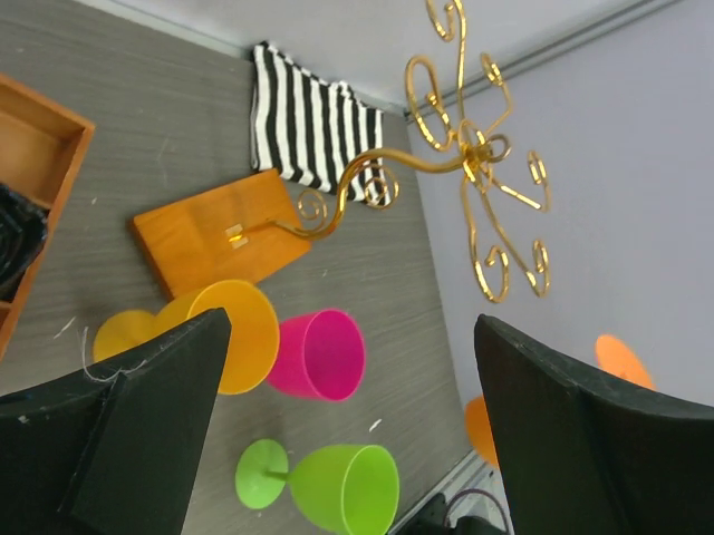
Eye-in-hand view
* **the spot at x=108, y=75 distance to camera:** 17.7 inches
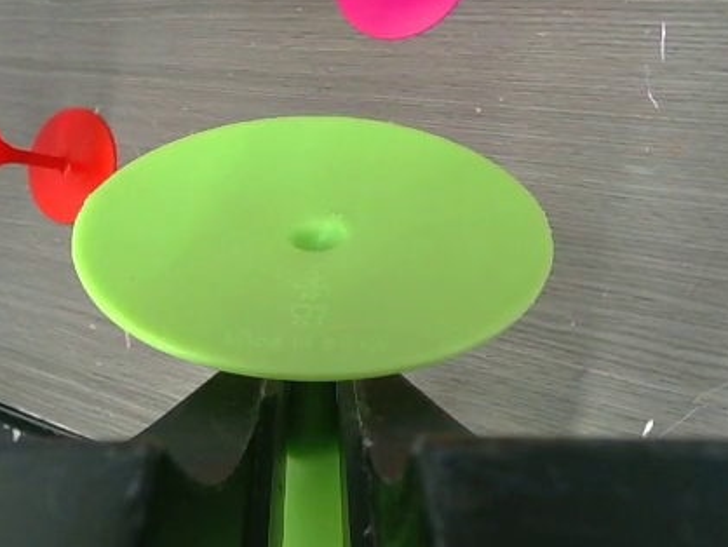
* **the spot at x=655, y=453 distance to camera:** 1.4 inches
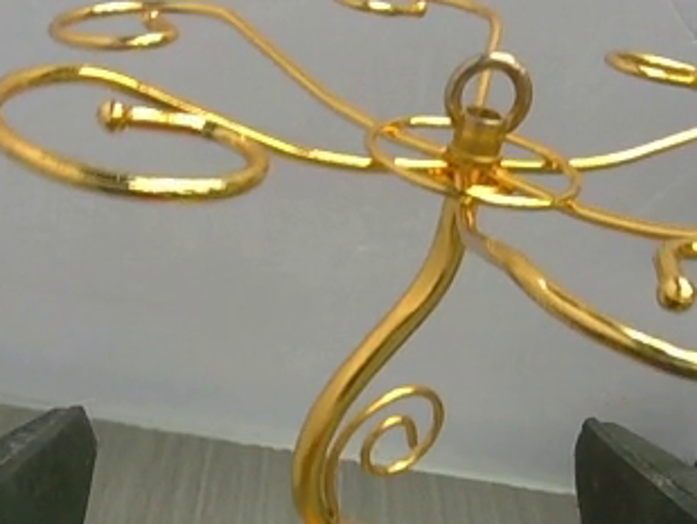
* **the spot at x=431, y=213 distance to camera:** 23.3 inches
